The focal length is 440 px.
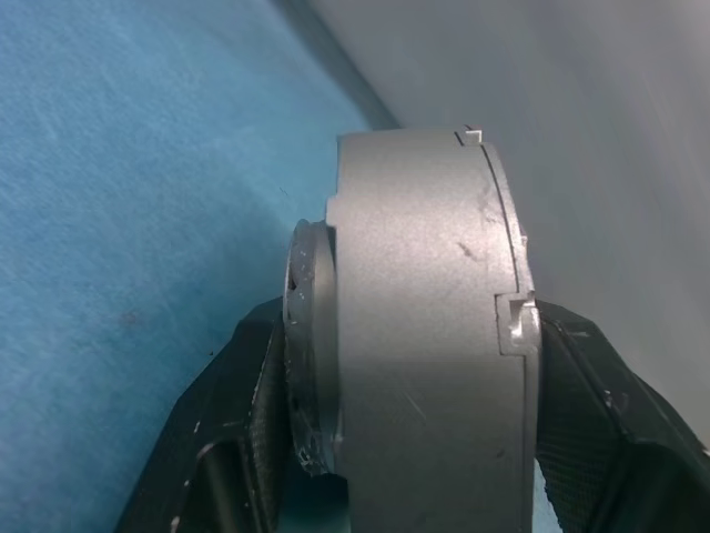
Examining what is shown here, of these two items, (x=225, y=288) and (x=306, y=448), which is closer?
(x=306, y=448)

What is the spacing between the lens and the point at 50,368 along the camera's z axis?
7.7 cm

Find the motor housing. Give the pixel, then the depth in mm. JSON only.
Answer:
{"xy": [423, 334], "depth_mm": 68}

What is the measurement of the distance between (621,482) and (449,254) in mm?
41

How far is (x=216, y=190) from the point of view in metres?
0.154

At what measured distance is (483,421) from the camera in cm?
6.7

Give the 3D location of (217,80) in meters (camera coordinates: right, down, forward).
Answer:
(-0.069, -0.094, 0.211)

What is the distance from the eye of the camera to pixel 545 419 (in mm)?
78

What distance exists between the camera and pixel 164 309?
104mm

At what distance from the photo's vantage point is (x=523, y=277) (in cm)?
7.1

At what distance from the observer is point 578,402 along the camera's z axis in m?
0.069

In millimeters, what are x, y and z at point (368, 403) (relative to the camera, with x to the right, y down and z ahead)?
(2, 20, 67)

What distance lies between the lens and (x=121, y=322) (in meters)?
0.093

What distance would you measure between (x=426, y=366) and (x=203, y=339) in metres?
0.065

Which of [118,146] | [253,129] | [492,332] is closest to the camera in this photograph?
[492,332]

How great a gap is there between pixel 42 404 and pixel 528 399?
0.265ft

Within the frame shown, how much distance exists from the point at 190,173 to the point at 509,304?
0.387ft

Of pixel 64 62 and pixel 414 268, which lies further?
pixel 64 62
